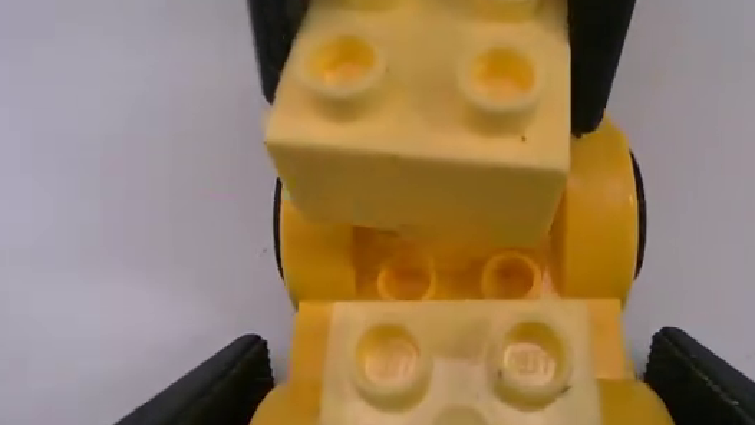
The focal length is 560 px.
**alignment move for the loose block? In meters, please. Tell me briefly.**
0.004 meters to the left and 0.049 meters up to line up with the loose block.

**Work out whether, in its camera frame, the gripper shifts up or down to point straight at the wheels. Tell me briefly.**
Shift up.

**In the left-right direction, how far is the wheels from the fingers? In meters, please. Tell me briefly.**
Approximately 0.020 meters to the right.

